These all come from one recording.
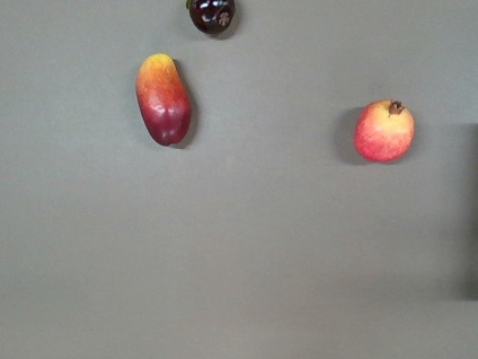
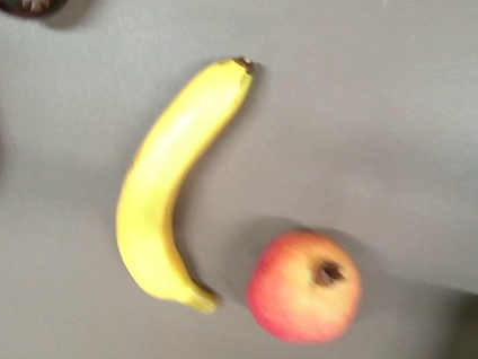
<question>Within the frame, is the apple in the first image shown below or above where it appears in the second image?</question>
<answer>above</answer>
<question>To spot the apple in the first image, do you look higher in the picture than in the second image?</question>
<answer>yes</answer>
